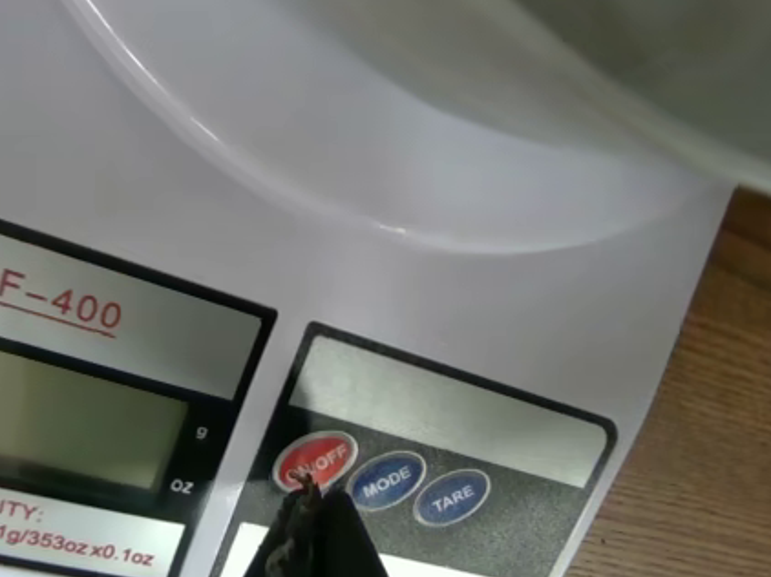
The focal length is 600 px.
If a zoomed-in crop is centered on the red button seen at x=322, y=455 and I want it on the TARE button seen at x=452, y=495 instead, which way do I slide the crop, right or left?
right
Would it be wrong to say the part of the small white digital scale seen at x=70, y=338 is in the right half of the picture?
yes
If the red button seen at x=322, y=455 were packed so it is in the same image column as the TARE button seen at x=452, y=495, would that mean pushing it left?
no
